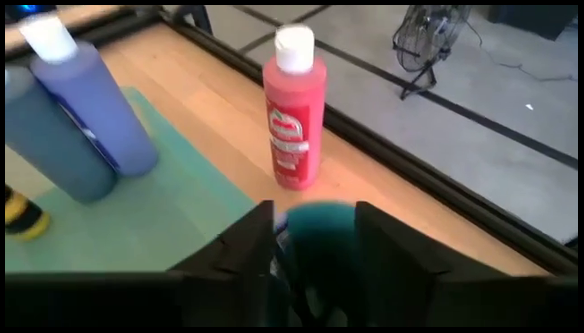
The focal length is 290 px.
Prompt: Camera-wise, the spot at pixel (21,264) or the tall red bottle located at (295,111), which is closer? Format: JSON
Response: {"result": "tall red bottle located at (295,111)"}

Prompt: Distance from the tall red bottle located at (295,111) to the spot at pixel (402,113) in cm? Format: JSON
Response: {"result_cm": 152}

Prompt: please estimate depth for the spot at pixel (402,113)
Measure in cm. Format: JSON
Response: {"result_cm": 159}

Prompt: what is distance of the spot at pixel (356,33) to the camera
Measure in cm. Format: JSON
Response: {"result_cm": 207}

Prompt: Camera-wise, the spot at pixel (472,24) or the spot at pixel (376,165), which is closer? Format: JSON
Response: {"result": "spot at pixel (376,165)"}

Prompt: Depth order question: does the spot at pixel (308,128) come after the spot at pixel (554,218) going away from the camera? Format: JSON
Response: {"result": false}

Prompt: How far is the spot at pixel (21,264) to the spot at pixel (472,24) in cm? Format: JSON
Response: {"result_cm": 269}

